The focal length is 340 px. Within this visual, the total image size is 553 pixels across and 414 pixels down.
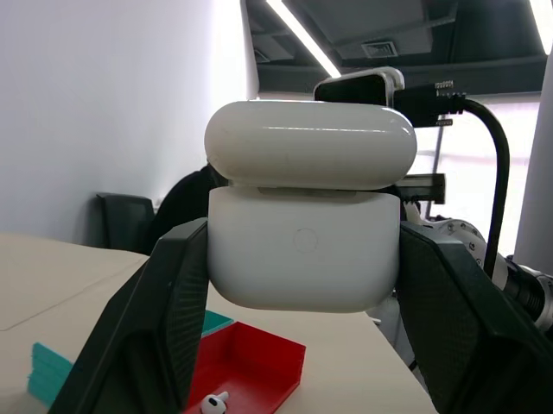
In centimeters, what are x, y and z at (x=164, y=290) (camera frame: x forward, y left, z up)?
(6.5, 2.1, -1.6)

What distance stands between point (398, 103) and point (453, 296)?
131 millimetres

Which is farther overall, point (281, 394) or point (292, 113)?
point (281, 394)

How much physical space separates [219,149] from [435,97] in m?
0.127

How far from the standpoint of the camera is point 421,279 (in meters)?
0.079

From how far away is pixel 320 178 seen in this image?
0.266 ft

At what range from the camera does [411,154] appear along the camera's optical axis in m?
0.080

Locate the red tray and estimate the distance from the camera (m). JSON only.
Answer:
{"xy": [250, 366], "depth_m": 0.347}

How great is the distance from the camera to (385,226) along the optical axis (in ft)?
0.279

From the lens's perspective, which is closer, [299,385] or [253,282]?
[253,282]

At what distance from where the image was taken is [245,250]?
8.6cm

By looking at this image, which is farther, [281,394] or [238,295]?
[281,394]

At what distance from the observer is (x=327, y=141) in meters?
0.077

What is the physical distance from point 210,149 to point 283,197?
22 mm

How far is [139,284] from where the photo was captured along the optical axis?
66 millimetres

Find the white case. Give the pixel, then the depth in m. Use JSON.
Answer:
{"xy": [304, 232], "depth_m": 0.085}

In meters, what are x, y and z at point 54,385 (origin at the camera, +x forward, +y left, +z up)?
(0.248, 0.164, -0.130)

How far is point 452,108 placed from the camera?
15.9 cm

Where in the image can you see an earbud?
(214,403)
